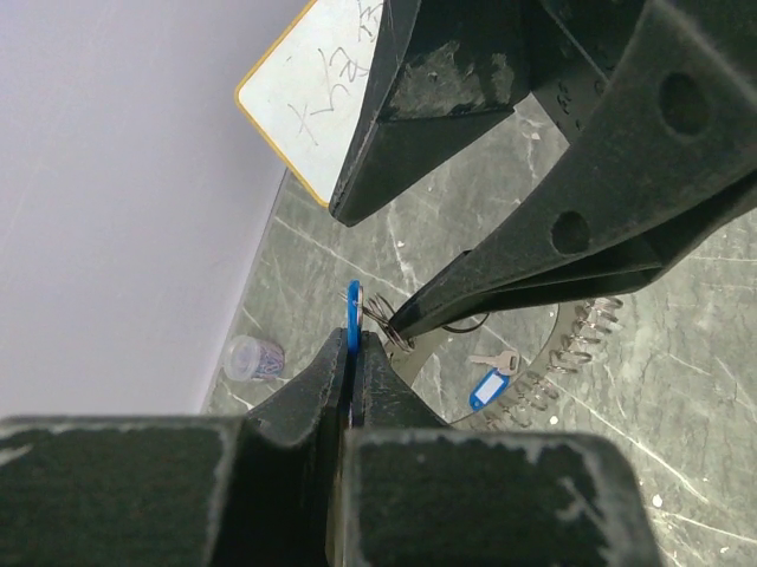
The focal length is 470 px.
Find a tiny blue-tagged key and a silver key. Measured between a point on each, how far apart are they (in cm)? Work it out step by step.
Tiny blue-tagged key: pixel (495, 383), depth ~ 45.1 cm
Silver key: pixel (505, 360), depth ~ 45.2 cm
Offset across the image ~ 2.4 cm
Depth offset = 45.2 - 45.1 = 0.1 cm
Straight-line distance = sqrt(offset across the image**2 + depth offset**2) = sqrt(2.4**2 + 0.1**2) = 2.4 cm
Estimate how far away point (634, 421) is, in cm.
37.8
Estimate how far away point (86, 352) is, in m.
0.581
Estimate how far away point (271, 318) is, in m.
0.666
